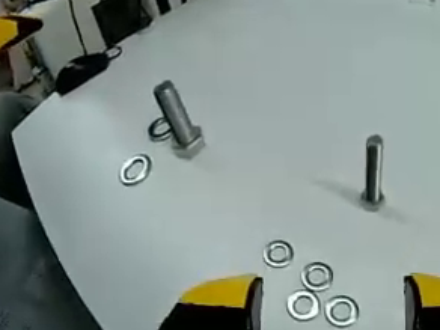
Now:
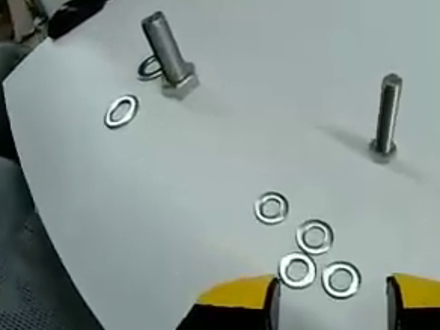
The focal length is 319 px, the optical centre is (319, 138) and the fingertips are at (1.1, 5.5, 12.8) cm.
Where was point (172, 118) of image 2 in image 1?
[182, 176]
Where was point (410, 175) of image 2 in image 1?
[399, 219]
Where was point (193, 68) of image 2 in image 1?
[200, 131]
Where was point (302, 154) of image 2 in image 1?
[301, 206]
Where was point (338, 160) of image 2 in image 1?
[333, 210]
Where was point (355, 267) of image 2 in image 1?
[354, 300]
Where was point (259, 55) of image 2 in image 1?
[259, 117]
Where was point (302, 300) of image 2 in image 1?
out of view
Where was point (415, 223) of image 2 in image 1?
[404, 260]
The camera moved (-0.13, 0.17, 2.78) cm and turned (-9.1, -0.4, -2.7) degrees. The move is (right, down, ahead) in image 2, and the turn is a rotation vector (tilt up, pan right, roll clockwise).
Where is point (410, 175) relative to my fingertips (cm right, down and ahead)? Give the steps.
Same point in image 1: (399, 219)
Lens distortion: small
Without the rotation = (399, 219) rotated by (9.1, 0.4, 2.7) degrees = (396, 170)
Disparity in x = 396 - 410 = -14 px
Pixels from centre = 396 - 319 = 77 px
Depth = (focal length * move right - pixels from centre * move ahead) / disparity = (319 * (-0.13) - 77 * 2.78) / (-14) = (-41.47 - 214.06) / (-14) = -255.53 / (-14) = 18.3 cm
Right of the camera ~ 5.4 cm
Down from the camera ~ 2.2 cm
Offset = (right, down, depth) - fingertips = (5.4, 2.2, 18.3) - (1.1, 5.5, 12.8) = (4.3, -3.3, 5.5) cm
Between the fingers? no
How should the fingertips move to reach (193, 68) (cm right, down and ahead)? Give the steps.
Same point in image 1: (200, 131)
Lens distortion: too large to triangulate
Depth by eye ~ 24.0 cm
Right of the camera ~ -10.2 cm
Down from the camera ~ -5.7 cm
Offset = (right, down, depth) - fingertips = (-10.2, -5.7, 24.0) - (1.1, 5.5, 12.8) = (-11.3, -11.2, 11.2) cm
Between the fingers? no
